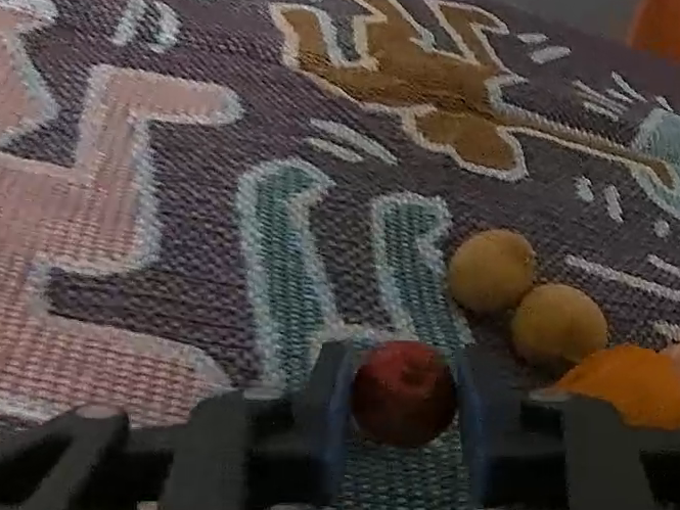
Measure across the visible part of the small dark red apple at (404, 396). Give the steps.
Real size ≈ 1.8 cm
Endpoints: (404, 341), (404, 447)
Size in the image = 447 − 341 = 106 px
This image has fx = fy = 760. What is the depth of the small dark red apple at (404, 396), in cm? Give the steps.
Depth = focal length × real size / size in the image = 760 × 1.8 / 106 = 12.9 cm
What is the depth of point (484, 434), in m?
0.103
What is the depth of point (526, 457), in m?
0.096
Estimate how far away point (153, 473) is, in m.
0.090
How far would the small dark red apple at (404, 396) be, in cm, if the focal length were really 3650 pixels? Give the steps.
Depth = focal length × real size / size in the image = 3650 × 1.8 / 106 = 62.0 cm
